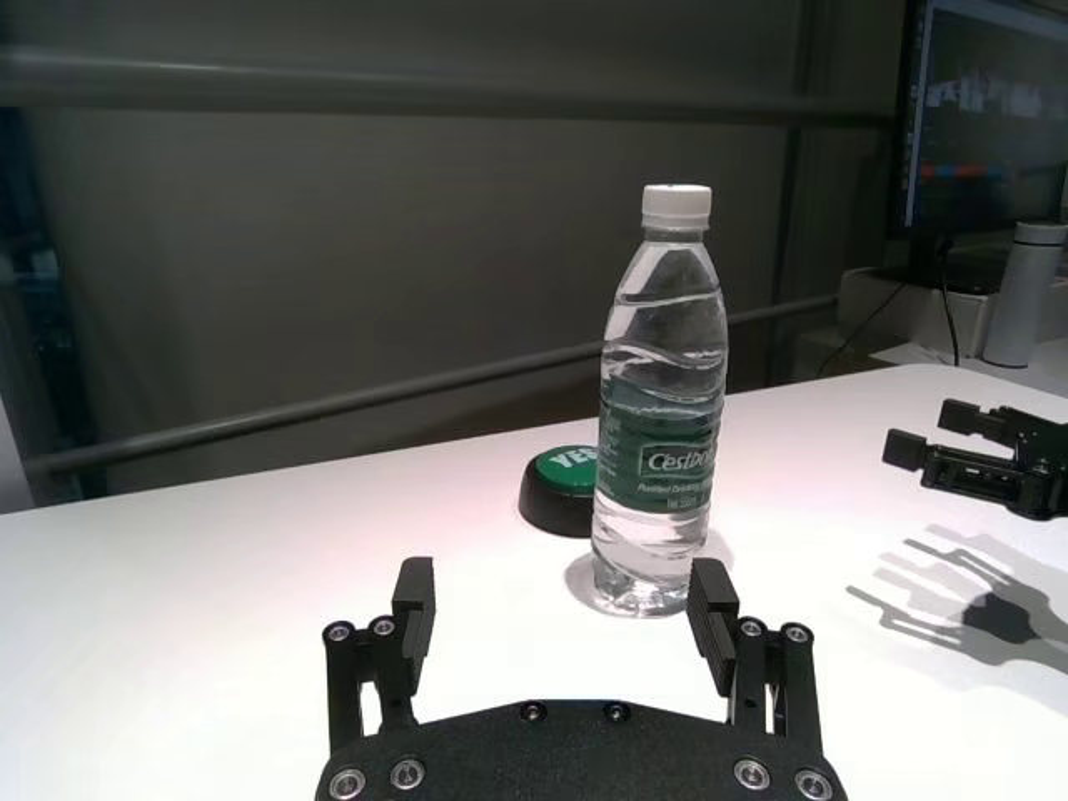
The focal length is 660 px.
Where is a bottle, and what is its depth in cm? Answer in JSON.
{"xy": [664, 334], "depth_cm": 33.0}
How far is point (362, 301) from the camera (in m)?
0.949
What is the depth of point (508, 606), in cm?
40.3
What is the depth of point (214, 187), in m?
0.816
